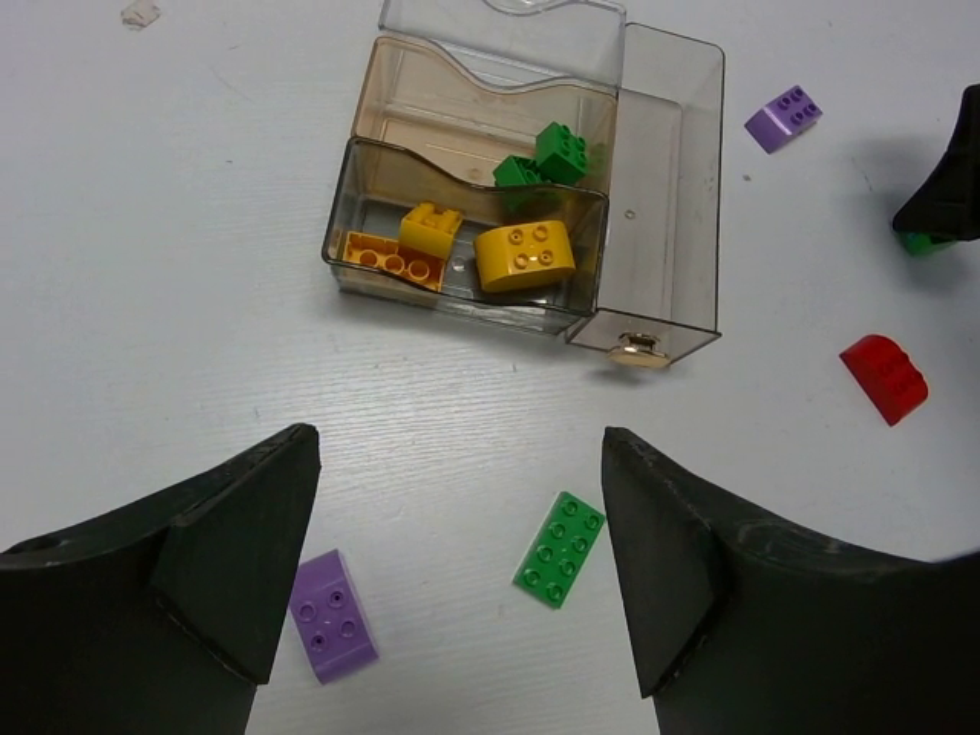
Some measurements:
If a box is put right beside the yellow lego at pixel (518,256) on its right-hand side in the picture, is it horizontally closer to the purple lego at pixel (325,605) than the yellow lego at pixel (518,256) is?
No

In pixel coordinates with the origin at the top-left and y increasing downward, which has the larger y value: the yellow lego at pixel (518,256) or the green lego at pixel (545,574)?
The green lego

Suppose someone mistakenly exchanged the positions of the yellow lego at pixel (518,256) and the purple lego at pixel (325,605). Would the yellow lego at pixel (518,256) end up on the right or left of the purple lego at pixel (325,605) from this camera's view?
Left

